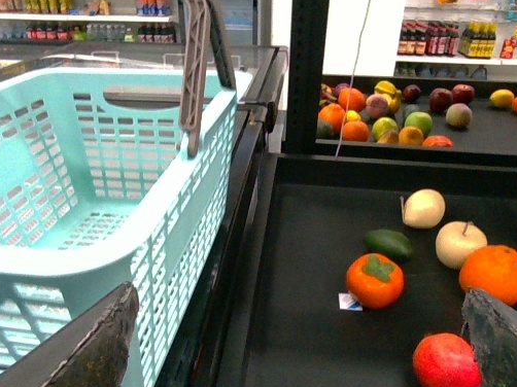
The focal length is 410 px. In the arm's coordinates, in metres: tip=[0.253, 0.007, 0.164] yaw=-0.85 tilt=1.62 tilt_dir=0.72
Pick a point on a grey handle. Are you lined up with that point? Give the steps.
Grey handle: at (197, 54)
Where the gripper would land if lowered straight down: below the picture
Offset right in the picture ≈ -0.051 m
Offset up in the picture ≈ 0.191 m
Picture right, in the arm's axes = (cos(yaw), sin(yaw)) = (cos(-0.85), sin(-0.85)) = (0.660, -0.751)
Picture up, in the arm's axes = (-sin(yaw), cos(yaw)) = (0.751, 0.660)
Move = offset right × picture right + offset up × picture up = -0.051 × (0.660, -0.751) + 0.191 × (0.751, 0.660) = (0.110, 0.164) m
Target = tip + move = (0.253, 0.007) + (0.110, 0.164) = (0.363, 0.171) m
Distance to move = √(0.110² + 0.164²) = 0.197 m
Lined up (within 0.02 m)? 0.197 ≥ 0.02, so no
